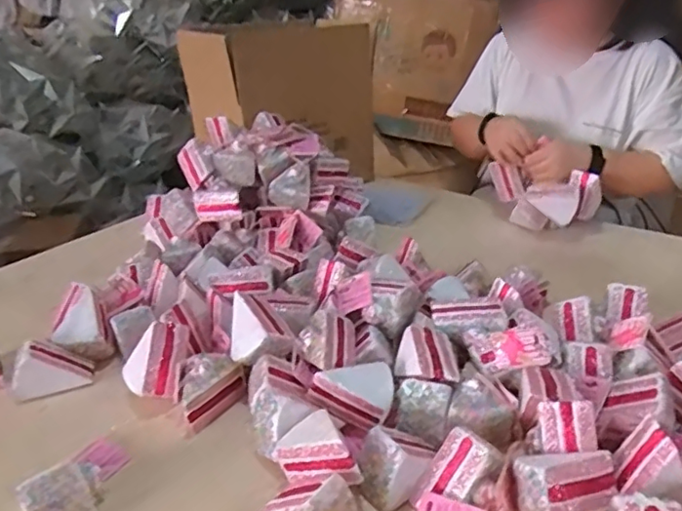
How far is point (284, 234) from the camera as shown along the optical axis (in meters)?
1.061

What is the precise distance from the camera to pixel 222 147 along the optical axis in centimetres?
110.5

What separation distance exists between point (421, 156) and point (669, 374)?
221.3 centimetres

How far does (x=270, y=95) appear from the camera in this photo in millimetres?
1359

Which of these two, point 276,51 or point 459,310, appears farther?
point 276,51

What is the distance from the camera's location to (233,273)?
0.903 meters

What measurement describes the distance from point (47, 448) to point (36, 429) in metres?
0.029

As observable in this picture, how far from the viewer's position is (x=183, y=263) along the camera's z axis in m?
1.046

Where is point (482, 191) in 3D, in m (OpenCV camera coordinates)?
(0.360, -0.162, 1.477)

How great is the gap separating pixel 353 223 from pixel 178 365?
483 mm

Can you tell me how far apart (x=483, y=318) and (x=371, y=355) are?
0.489ft

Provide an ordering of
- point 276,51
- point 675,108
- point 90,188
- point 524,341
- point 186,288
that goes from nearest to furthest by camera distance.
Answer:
point 524,341 < point 186,288 < point 675,108 < point 276,51 < point 90,188

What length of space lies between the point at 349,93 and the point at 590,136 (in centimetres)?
56.8

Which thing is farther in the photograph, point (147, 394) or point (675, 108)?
point (675, 108)

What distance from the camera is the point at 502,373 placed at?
26.52 inches

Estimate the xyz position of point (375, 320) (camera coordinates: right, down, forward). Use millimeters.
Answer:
(45, 85, 769)

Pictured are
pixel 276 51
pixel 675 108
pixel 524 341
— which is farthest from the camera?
pixel 276 51

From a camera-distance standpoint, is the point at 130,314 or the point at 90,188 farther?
the point at 90,188

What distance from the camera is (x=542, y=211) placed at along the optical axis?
1.098 m

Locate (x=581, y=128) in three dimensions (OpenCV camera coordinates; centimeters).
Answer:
(51.3, -27.2, 123.3)

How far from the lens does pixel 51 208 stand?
2.598 metres

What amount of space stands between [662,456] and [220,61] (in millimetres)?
1135

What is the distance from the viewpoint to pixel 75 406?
30.42 inches
